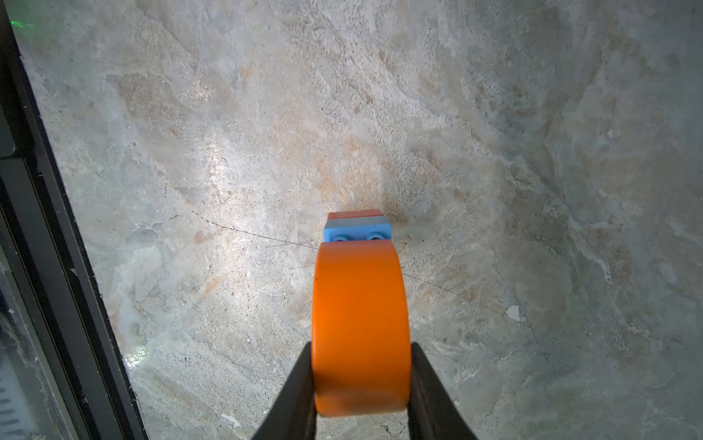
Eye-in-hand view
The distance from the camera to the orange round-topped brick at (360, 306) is 81 mm.
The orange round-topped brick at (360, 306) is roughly 31 mm across.
